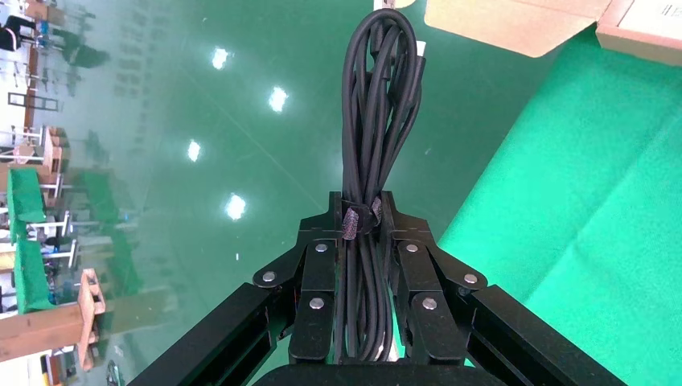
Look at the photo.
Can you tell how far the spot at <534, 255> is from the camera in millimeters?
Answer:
359
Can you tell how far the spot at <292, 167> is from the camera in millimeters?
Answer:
566
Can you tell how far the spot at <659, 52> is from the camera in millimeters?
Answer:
294
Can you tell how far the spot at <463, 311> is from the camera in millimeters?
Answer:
105
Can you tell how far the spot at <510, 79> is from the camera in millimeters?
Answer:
363
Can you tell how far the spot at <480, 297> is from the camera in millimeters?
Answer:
100
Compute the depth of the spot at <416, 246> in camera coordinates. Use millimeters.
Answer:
122
